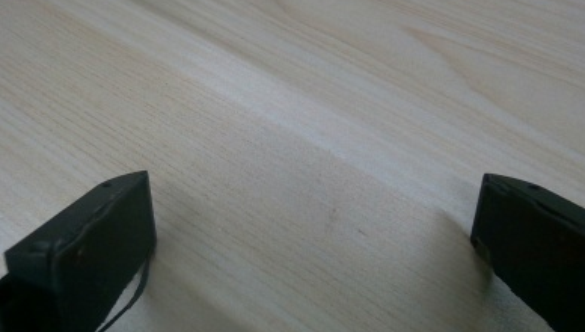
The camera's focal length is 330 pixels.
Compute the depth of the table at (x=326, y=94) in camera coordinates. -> Estimated at 4.8 inches.
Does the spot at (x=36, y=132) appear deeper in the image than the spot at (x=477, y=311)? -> yes
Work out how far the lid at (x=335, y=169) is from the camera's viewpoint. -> I'd need a view that shows the lid, and this one doesn't.
